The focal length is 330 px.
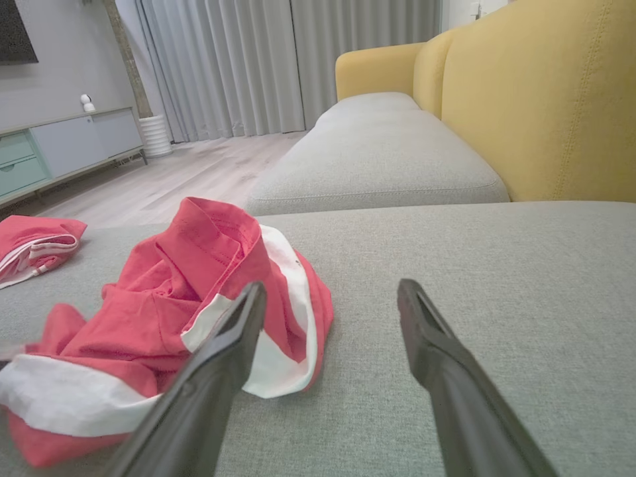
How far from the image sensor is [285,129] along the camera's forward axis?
393.7cm

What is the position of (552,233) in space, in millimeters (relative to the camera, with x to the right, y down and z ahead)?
(247, -6, 336)

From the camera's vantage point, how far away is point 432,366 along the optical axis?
0.08 metres

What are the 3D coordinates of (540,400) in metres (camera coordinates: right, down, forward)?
(0.127, 0.092, 0.174)

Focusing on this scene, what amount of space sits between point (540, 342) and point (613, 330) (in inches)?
2.14

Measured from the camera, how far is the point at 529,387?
0.18 m

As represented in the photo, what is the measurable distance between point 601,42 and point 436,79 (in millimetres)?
1245

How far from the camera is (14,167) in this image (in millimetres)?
1942

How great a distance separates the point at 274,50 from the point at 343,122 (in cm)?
279.3

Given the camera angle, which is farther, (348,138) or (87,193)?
(87,193)

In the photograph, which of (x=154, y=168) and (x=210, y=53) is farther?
(x=210, y=53)

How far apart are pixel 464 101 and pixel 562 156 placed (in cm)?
66.5

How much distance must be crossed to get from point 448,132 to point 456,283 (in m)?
0.88

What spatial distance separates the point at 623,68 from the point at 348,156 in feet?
1.67

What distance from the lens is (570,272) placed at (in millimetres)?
270

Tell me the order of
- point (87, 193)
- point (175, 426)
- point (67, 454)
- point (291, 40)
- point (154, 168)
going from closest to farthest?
point (175, 426) → point (67, 454) → point (87, 193) → point (154, 168) → point (291, 40)

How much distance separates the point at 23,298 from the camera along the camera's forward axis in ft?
1.13

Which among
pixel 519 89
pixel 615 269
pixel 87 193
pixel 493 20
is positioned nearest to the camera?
pixel 615 269

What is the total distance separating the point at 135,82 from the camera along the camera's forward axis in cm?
330.5

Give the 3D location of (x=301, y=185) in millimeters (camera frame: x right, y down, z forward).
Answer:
(-36, -112, 714)

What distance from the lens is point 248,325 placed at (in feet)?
0.29

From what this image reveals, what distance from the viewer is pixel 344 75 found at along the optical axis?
2.80 m

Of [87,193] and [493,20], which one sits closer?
[493,20]
